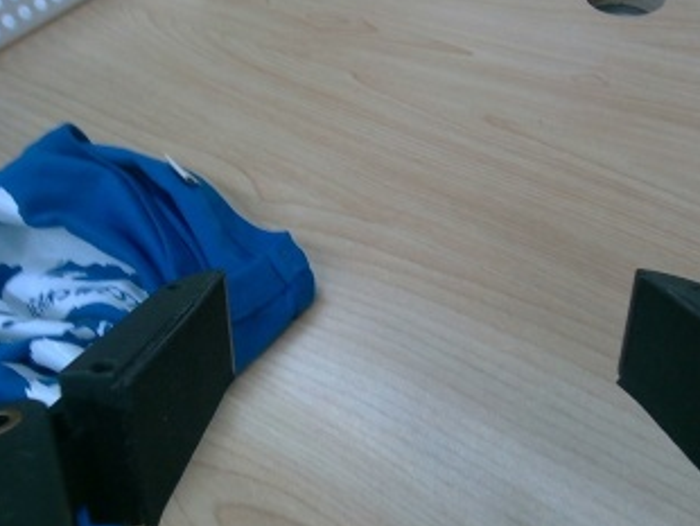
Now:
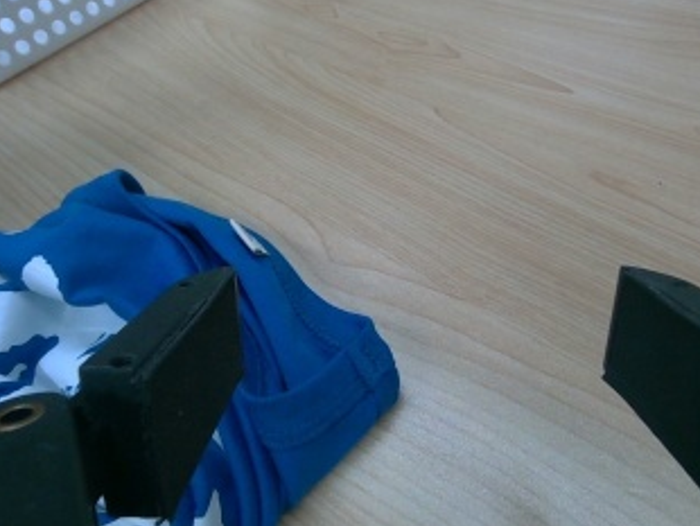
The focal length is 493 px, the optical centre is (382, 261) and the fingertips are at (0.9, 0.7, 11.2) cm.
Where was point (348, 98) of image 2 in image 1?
[278, 70]
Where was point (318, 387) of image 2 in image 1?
[241, 280]
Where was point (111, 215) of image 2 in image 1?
[63, 157]
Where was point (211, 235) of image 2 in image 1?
[149, 169]
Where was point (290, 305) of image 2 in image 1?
[220, 224]
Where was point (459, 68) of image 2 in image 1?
[376, 40]
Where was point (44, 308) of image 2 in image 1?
[7, 238]
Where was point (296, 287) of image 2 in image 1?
[226, 213]
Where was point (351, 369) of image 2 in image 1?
[270, 267]
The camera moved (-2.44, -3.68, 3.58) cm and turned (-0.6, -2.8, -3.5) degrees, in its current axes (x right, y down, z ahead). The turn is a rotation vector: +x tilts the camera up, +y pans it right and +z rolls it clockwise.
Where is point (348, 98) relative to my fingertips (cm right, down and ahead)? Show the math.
Match in image 1: (278, 70)
Lens distortion: small
Without the rotation = (278, 70) rotated by (0.6, 2.8, 3.5) degrees = (314, 60)
Shift in y = 60 - 98 = -38 px
Pixels from centre = 60 - 261 = -201 px
Depth = (focal length * move down - pixels from centre * move ahead) / shift = (493 * (-3.68) - (-201) * 3.58) / (-38) = (-1814.24 - (-719.58)) / (-38) = -1094.66 / (-38) = 28.8 cm
Right of the camera = (x - centre x) * depth / focal length = (348 - 382) * 28.8 / 493 = -2.0 cm
Down from the camera = (y - centre y) * depth / focal length = (98 - 261) * 28.8 / 493 = -9.5 cm
Offset = (right, down, depth) - fingertips = (-2.0, -9.5, 28.8) - (0.9, 0.7, 11.2) = (-2.9, -10.2, 17.6) cm
Between the fingers? no
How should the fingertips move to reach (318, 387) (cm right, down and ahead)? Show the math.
Match in image 1: (241, 280)
Lens distortion: small
Without the rotation = (241, 280) rotated by (0.6, 2.8, 3.5) degrees = (266, 267)
Shift in y = 267 - 387 = -120 px
Pixels from centre = 267 - 261 = 6 px
Depth = (focal length * move down - pixels from centre * move ahead) / shift = (493 * (-3.68) - 6 * 3.58) / (-120) = (-1814.24 - 21.48) / (-120) = -1835.72 / (-120) = 15.3 cm
Right of the camera = (x - centre x) * depth / focal length = (318 - 382) * 15.3 / 493 = -2.0 cm
Down from the camera = (y - centre y) * depth / focal length = (387 - 261) * 15.3 / 493 = 3.9 cm
Offset = (right, down, depth) - fingertips = (-2.0, 3.9, 15.3) - (0.9, 0.7, 11.2) = (-2.9, 3.2, 4.1) cm
Between the fingers? no
